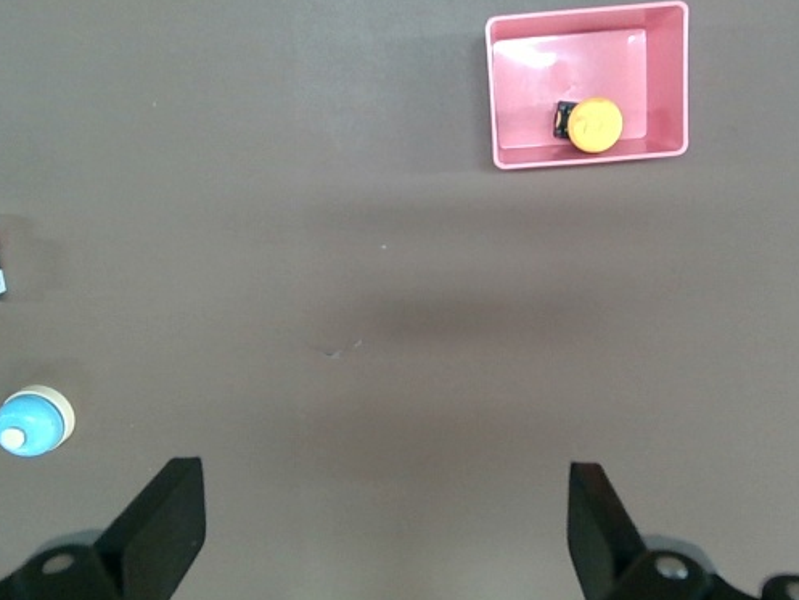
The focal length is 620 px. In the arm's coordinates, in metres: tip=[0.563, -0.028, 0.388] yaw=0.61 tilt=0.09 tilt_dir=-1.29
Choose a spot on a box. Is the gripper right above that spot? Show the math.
Box: at (502, 89)
Spot straight below the gripper: (428, 231)
Error right in the image ≈ 0.063 m
Error up in the image ≈ 0.121 m
Image right, in the arm's axes = (cos(yaw), sin(yaw)) = (cos(0.61), sin(0.61)) = (0.820, 0.573)
Image up, in the arm's axes = (-sin(yaw), cos(yaw)) = (-0.573, 0.820)
Move = error right × image right + error up × image up = 0.063 × (0.820, 0.573) + 0.121 × (-0.573, 0.820) = (-0.018, 0.135) m
Goal = tip + move = (0.563, -0.028) + (-0.018, 0.135) = (0.545, 0.107) m
Distance to move = √((-0.018)² + 0.135²) = 0.136 m
Lined up (within 0.02 m)? 0.136 ≥ 0.02, so no
